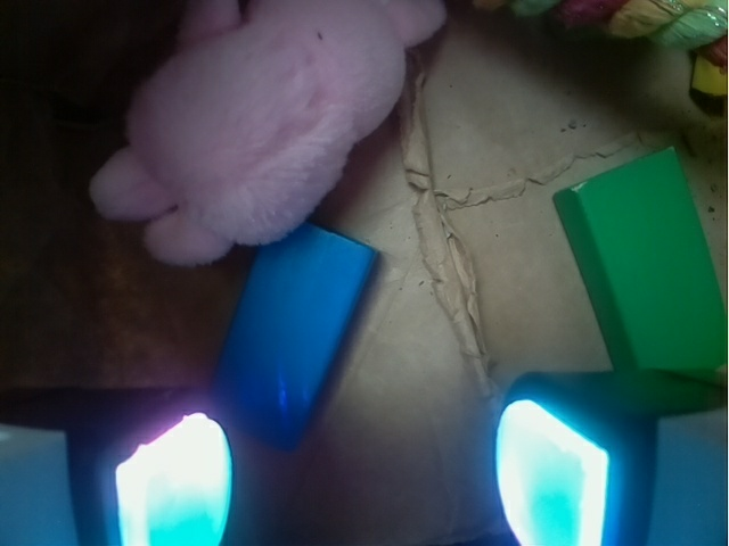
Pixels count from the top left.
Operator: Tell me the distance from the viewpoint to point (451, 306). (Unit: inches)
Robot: roughly 4.9 in
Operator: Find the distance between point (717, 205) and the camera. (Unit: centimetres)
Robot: roughly 10.9 cm
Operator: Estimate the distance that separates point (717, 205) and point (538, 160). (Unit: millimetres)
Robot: roughly 61 mm
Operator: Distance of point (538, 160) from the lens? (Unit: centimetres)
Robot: roughly 12.0 cm
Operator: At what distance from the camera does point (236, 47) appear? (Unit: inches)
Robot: roughly 3.1 in
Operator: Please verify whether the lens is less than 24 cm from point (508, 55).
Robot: yes
